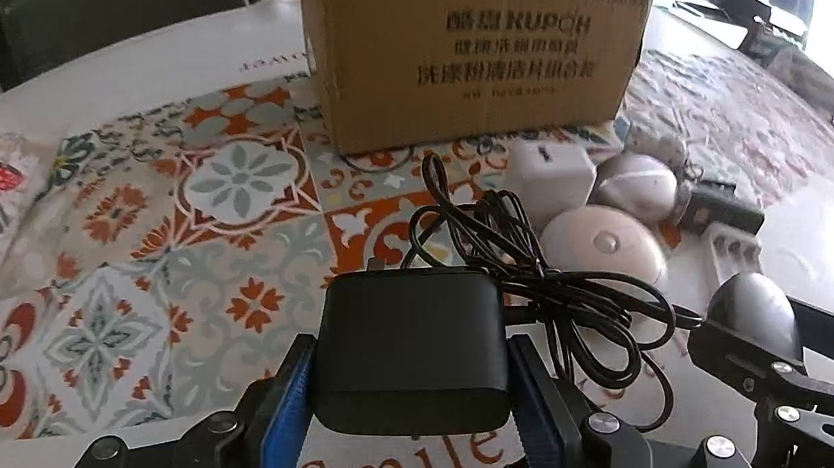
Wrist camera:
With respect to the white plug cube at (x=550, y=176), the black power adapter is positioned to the left in the frame.
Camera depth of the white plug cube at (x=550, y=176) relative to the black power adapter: farther.
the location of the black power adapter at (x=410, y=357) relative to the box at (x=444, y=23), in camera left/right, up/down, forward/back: 1.9 centimeters left, 15.0 centimeters down and 11.0 centimeters back
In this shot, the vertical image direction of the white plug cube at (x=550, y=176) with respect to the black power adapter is up.
